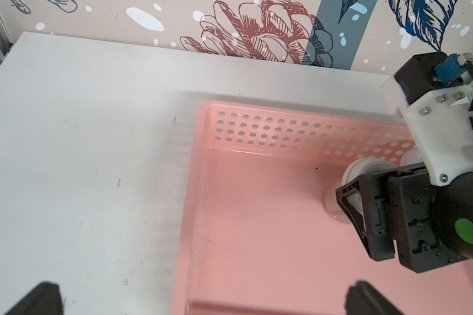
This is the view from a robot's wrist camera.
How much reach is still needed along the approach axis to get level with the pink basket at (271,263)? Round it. 0.18m.
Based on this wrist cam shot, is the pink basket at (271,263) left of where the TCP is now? No.
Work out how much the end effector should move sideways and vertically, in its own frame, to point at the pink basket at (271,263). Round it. Right 0.08m / down 0.20m.
